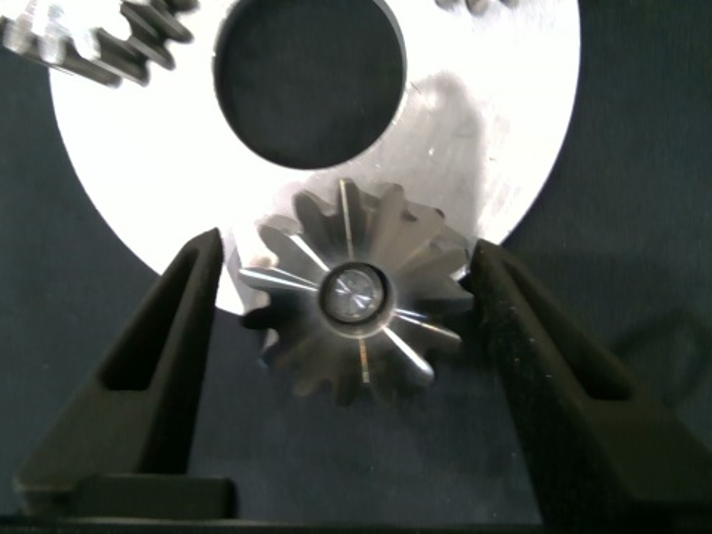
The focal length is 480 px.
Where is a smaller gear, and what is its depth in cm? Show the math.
Pixel: (358, 282)
Edge pixels: (349, 181), (361, 387)
Span in the image = √((361 - 349)² + (387 - 181)²) = 206 px
Real span ≈ 4.6 cm
Depth = focal length × real span / span in the image = 480 × 4.6 / 206 = 10.7 cm
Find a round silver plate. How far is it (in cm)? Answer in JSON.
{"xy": [177, 180], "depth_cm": 13.3}
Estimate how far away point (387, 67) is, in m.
0.129
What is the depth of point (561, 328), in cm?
9.3
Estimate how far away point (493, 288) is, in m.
0.107
